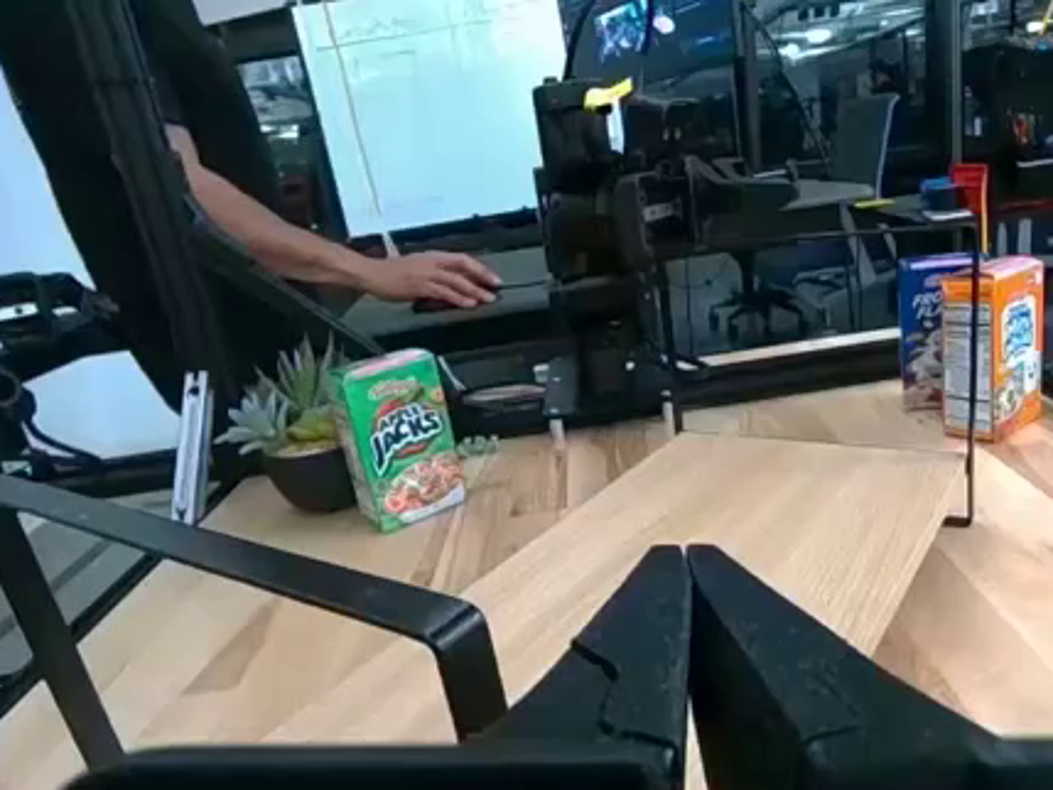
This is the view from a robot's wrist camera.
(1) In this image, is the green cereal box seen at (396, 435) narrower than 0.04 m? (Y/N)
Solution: N
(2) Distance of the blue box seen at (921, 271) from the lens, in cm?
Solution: 64.0 cm
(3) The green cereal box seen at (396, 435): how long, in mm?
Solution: 128 mm
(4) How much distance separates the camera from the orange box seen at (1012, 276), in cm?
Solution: 56.2 cm
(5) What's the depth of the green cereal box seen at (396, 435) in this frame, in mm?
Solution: 593 mm
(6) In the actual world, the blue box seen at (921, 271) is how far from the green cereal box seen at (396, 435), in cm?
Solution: 43.3 cm
